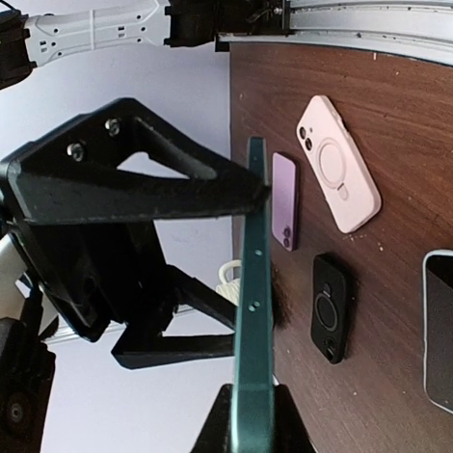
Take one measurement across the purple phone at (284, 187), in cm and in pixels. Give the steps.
Physical size ~ 14.6 cm
Edges: (284, 156), (284, 247)
Size in the image = 247 - 156 = 91 px
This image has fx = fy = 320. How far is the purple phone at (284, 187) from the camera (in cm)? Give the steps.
Distance = focal length * physical size / size in the image = 320 * 14.6 / 91 = 51.3 cm
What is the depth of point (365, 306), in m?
0.355
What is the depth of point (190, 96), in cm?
66.9
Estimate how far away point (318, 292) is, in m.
0.432
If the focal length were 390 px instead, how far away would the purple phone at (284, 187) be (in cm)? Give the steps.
Distance = focal length * physical size / size in the image = 390 * 14.6 / 91 = 62.6 cm
